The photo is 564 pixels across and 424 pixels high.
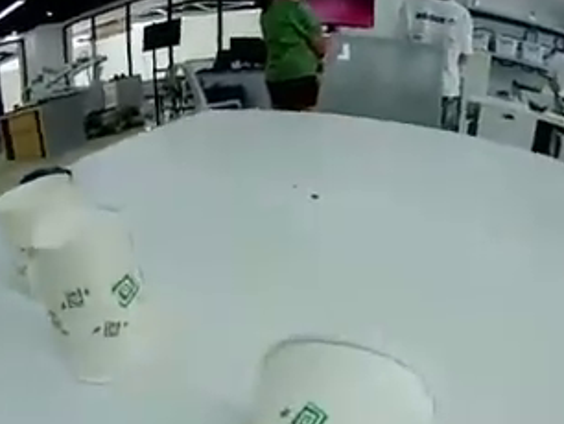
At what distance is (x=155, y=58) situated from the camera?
183.27 inches

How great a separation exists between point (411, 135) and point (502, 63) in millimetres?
4353

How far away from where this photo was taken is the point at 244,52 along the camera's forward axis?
176.96 inches

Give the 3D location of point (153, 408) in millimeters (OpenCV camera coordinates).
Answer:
(-69, 99, 176)

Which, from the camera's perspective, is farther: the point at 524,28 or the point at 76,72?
the point at 76,72

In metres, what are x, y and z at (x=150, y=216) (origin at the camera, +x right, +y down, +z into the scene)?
(-0.141, 0.000, 0.404)

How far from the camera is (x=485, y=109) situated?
2.34 meters

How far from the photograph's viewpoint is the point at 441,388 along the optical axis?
183mm

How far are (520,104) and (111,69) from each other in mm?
5046

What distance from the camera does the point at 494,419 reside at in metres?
0.16

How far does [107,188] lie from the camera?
0.51 m

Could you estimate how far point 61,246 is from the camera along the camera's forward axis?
17.4 cm

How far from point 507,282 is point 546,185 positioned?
0.41 m

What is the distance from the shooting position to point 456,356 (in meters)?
0.20

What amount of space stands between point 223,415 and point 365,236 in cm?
22.1

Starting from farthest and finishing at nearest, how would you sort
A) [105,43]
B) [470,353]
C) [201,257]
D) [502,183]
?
[105,43] → [502,183] → [201,257] → [470,353]

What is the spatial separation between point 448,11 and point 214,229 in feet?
7.16

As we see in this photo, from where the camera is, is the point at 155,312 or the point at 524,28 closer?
the point at 155,312

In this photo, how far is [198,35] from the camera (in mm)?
5212

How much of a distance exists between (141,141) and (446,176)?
1.977ft

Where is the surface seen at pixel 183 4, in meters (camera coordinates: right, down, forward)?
(-1.444, -3.176, 5.072)

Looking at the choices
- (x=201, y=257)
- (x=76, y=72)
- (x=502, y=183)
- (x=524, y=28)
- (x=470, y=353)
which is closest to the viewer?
(x=470, y=353)

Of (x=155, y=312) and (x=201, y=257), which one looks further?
(x=201, y=257)
